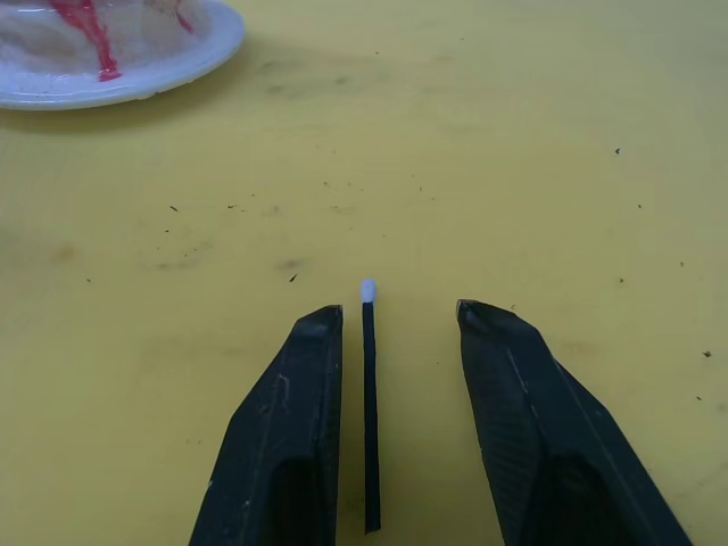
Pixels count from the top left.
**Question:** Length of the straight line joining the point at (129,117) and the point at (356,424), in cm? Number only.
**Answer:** 15.0

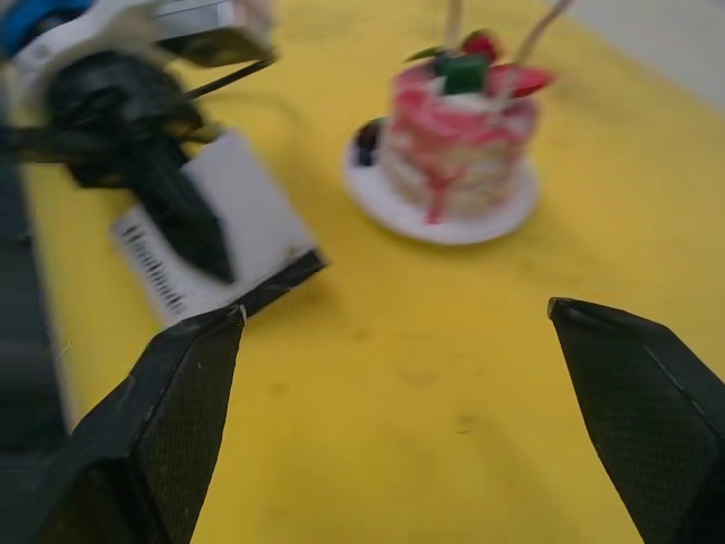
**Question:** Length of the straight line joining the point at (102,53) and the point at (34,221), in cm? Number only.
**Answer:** 11.4

